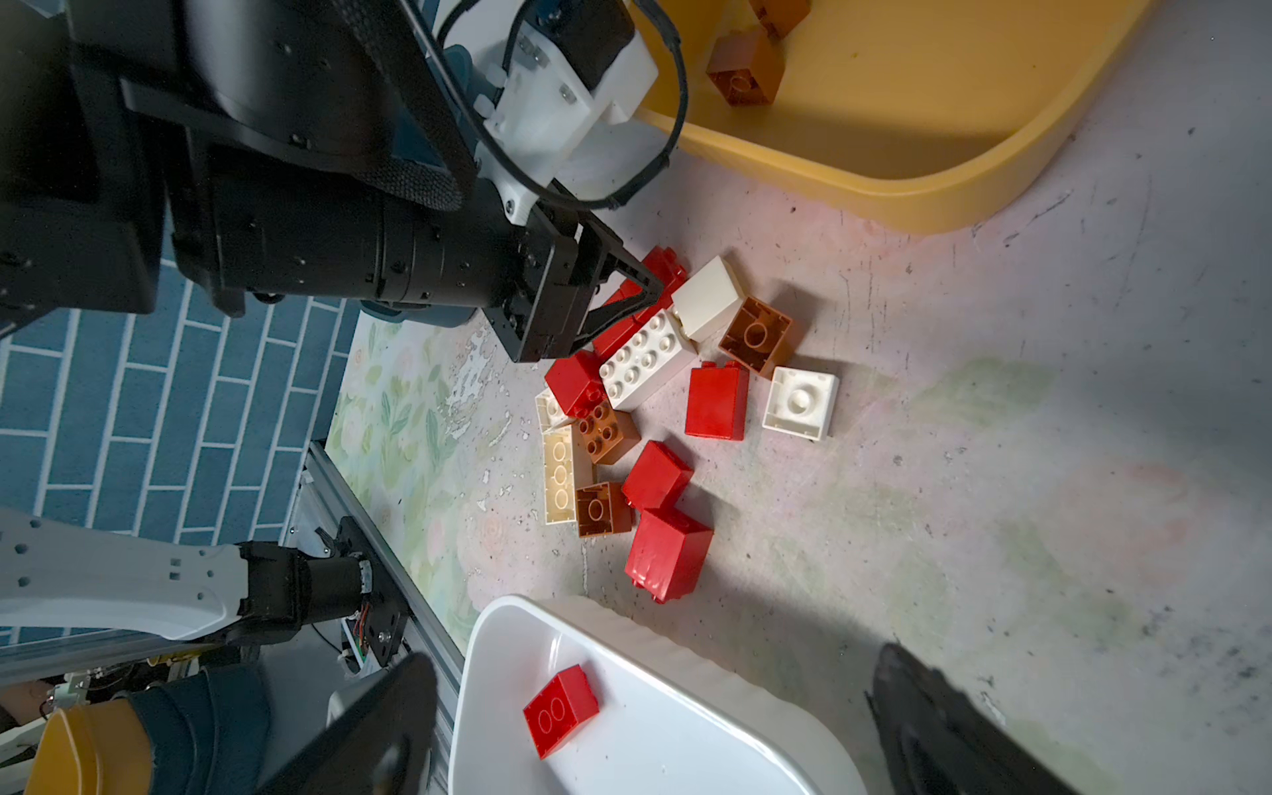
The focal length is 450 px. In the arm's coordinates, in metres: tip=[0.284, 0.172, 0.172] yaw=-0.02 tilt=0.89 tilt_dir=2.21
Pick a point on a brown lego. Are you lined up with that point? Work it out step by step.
Brown lego: pixel (744, 70)
Spot straight below the gripper: (839, 576)
Offset right in the image ≈ -0.023 m
Offset up in the image ≈ 0.261 m
Image right, in the arm's axes = (cos(yaw), sin(yaw)) = (cos(-0.02), sin(-0.02)) = (1.000, -0.020)
Image up, in the arm's axes = (-sin(yaw), cos(yaw)) = (0.020, 1.000)
Move = offset right × image right + offset up × image up = -0.023 × (1.000, -0.020) + 0.261 × (0.020, 1.000) = (-0.018, 0.261) m
Goal = tip + move = (0.284, 0.172) + (-0.018, 0.261) = (0.266, 0.433) m
Length of the move = √((-0.018)² + 0.261²) = 0.262 m
Lined up (within 0.02 m)? 0.262 ≥ 0.02, so no
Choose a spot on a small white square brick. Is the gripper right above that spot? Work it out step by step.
Small white square brick: pixel (801, 393)
Spot straight below the gripper: (839, 576)
Offset right in the image ≈ -0.010 m
Offset up in the image ≈ 0.087 m
Image right, in the arm's axes = (cos(yaw), sin(yaw)) = (cos(-0.02), sin(-0.02)) = (1.000, -0.020)
Image up, in the arm's axes = (-sin(yaw), cos(yaw)) = (0.020, 1.000)
Move = offset right × image right + offset up × image up = -0.010 × (1.000, -0.020) + 0.087 × (0.020, 1.000) = (-0.008, 0.087) m
Goal = tip + move = (0.284, 0.172) + (-0.008, 0.087) = (0.276, 0.259) m
Length of the move = √((-0.008)² + 0.087²) = 0.087 m
Lined up (within 0.02 m)? 0.087 ≥ 0.02, so no
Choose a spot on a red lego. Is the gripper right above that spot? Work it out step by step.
Red lego: pixel (563, 707)
Spot straight below the gripper: (839, 576)
Offset right in the image ≈ -0.172 m
Offset up in the image ≈ -0.090 m
Image right, in the arm's axes = (cos(yaw), sin(yaw)) = (cos(-0.02), sin(-0.02)) = (1.000, -0.020)
Image up, in the arm's axes = (-sin(yaw), cos(yaw)) = (0.020, 1.000)
Move = offset right × image right + offset up × image up = -0.172 × (1.000, -0.020) + (-0.090) × (0.020, 1.000) = (-0.174, -0.087) m
Goal = tip + move = (0.284, 0.172) + (-0.174, -0.087) = (0.110, 0.085) m
Length of the move = √((-0.174)² + (-0.087)²) = 0.195 m
Lined up (within 0.02 m)? 0.195 ≥ 0.02, so no
